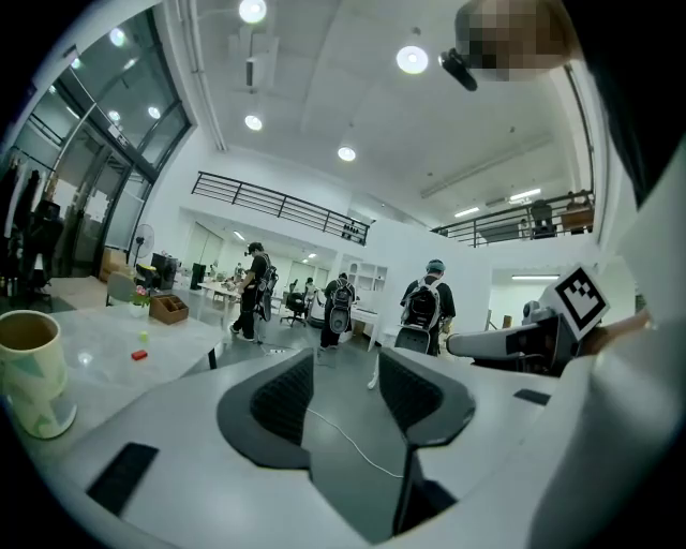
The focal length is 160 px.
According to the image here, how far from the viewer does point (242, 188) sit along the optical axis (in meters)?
4.148

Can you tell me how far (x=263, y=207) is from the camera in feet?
14.765

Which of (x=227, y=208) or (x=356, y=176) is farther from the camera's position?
(x=356, y=176)

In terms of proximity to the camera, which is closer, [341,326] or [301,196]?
[341,326]

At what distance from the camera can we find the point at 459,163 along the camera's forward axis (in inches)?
162.99

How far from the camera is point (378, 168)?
5.237 metres

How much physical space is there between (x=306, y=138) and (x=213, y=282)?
16.399 ft

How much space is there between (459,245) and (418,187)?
4.403 meters

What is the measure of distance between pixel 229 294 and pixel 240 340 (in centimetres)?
78.5

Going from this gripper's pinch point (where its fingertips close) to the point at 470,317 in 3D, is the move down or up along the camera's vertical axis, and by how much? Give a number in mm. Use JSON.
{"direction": "down", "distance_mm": 659}

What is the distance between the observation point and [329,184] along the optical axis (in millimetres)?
5455

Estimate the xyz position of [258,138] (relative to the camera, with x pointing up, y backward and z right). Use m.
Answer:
(4.340, -3.997, -2.921)

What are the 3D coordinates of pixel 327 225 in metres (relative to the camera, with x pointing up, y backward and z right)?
(1.543, -5.304, -0.701)

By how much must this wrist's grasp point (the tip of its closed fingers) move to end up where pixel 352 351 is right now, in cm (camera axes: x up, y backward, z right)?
(-154.6, -293.2, 6.8)

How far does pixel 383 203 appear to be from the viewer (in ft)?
21.984

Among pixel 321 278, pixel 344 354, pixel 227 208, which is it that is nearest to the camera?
pixel 344 354

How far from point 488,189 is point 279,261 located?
9.953m

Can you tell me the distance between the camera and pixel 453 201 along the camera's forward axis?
590.5 centimetres

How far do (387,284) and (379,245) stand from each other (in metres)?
1.434

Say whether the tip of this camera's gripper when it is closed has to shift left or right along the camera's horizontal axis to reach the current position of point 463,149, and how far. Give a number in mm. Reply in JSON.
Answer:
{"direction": "right", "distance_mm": 3519}

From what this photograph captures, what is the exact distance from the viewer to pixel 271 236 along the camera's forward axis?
494.4 cm

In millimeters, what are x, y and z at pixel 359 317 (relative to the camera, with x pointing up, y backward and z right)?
(-1048, -3550, 255)

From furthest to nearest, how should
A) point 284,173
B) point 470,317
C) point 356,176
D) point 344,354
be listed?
point 356,176 → point 284,173 → point 344,354 → point 470,317

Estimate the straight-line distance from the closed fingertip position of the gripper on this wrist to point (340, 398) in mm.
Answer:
1912

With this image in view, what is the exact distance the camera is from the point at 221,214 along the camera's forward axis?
3.937 m

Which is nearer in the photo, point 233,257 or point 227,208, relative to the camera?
point 227,208

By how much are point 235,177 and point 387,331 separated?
6009 millimetres
